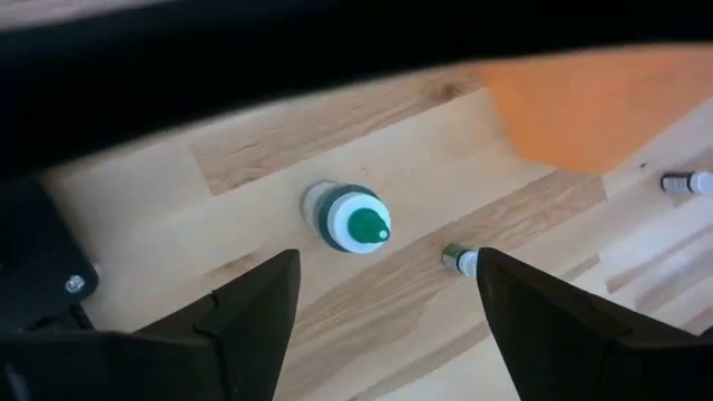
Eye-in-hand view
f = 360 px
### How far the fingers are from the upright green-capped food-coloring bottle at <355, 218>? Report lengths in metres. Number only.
0.049

